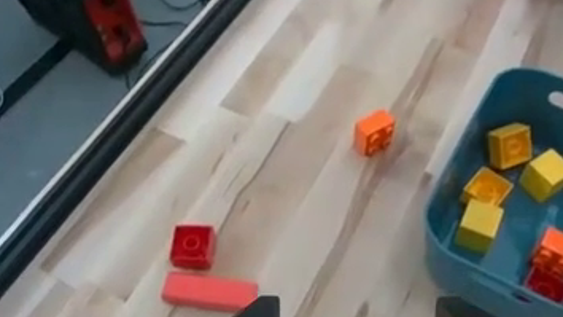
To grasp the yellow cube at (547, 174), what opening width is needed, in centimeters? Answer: About 4.2 cm across.
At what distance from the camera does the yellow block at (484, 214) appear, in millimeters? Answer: That's 428 mm.
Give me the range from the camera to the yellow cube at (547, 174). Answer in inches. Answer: The camera is 17.6 in from the yellow cube at (547, 174).
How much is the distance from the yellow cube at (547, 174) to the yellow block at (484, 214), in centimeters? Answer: Approximately 7.4 cm.
